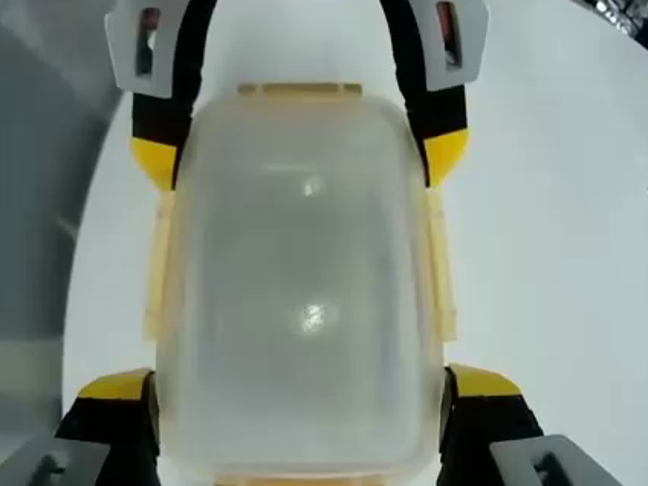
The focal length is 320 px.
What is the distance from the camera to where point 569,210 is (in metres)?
0.219

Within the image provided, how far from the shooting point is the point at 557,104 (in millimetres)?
262

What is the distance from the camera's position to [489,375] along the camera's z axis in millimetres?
93

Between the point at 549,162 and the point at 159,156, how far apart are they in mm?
297

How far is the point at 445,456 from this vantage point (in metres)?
0.071

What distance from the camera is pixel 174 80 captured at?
0.094 m

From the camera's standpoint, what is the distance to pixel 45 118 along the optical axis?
175 mm

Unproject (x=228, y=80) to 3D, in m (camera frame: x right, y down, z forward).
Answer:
(-0.078, -0.135, 0.236)

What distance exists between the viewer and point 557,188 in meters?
0.224

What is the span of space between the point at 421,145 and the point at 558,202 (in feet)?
0.615

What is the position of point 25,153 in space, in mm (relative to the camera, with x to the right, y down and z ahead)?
(-226, -64, 160)

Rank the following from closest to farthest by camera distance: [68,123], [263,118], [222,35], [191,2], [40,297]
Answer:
[191,2] < [263,118] < [40,297] < [68,123] < [222,35]

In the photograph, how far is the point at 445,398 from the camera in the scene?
0.313ft

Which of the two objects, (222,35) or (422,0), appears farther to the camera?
(222,35)

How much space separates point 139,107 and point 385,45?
24.9cm

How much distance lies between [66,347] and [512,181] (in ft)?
1.149
